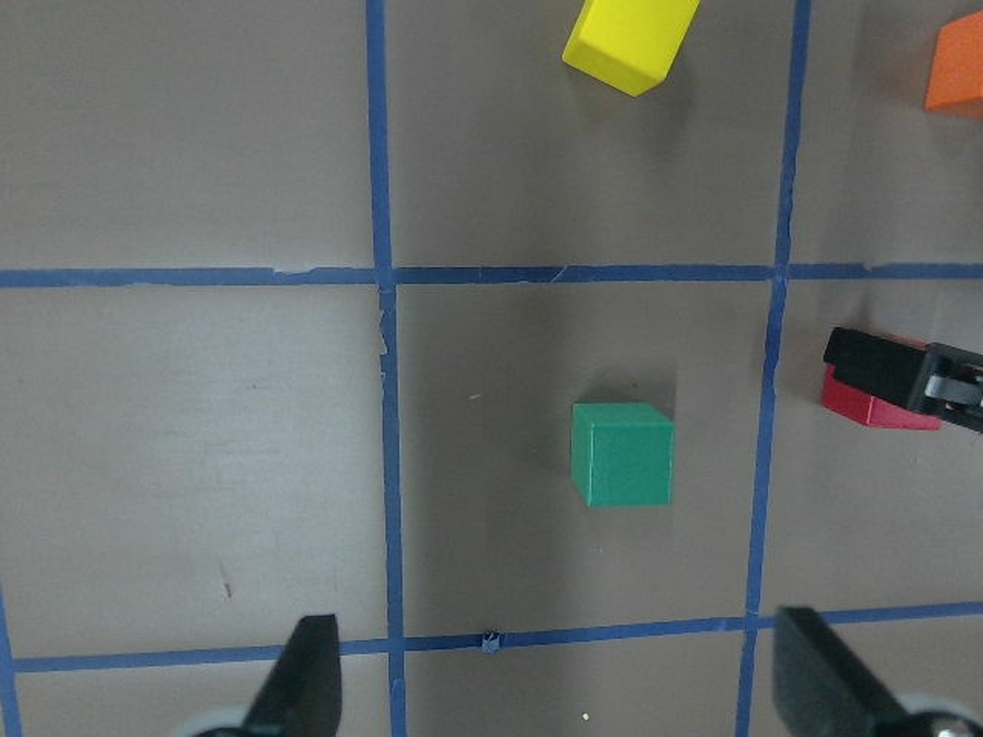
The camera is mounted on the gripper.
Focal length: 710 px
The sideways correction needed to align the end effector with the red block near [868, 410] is 20.1 cm right.
